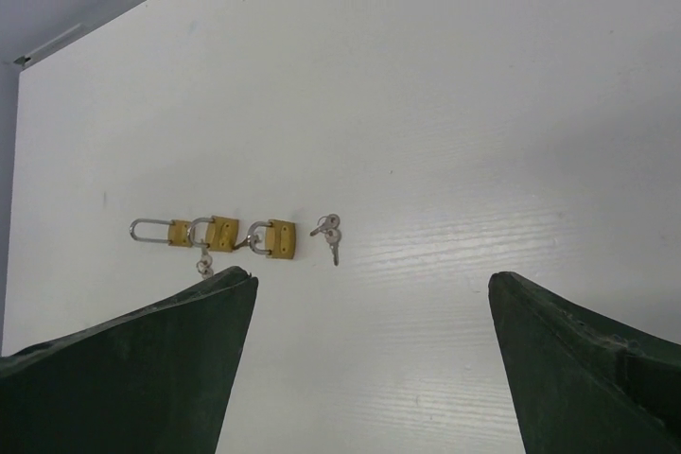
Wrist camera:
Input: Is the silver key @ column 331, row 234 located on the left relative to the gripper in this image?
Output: Yes
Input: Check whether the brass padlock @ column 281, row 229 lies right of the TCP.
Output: No
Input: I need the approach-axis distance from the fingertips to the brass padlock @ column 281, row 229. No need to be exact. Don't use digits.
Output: Seventeen centimetres
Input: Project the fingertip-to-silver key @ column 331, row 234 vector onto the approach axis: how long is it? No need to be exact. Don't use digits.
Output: Sixteen centimetres
